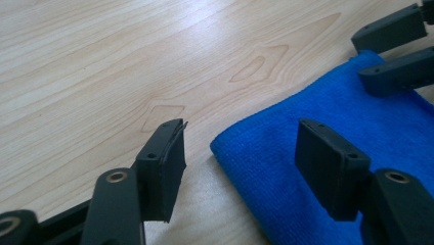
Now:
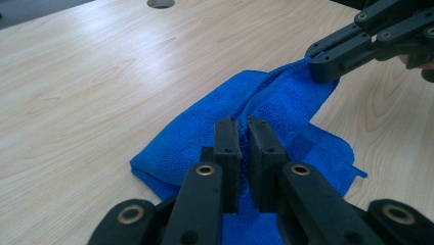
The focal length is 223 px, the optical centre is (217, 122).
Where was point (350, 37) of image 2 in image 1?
moved
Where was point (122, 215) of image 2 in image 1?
on the gripper
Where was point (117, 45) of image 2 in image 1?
[254, 16]
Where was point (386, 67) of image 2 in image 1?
out of view
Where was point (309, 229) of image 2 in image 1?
on the gripper
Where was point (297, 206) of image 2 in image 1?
on the gripper
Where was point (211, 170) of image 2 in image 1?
on the gripper
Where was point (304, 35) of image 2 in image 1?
out of view
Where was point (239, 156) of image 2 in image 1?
on the gripper
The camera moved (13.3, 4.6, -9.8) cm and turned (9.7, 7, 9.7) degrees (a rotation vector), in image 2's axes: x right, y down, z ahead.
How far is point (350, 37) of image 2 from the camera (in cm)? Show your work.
Match in image 1: it moved, so can't triangulate
Depth by eye ≈ 16.2 cm
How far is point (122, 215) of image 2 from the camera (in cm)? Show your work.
Match in image 1: it moves with the camera, so can't triangulate
Depth by eye ≈ 5.6 cm
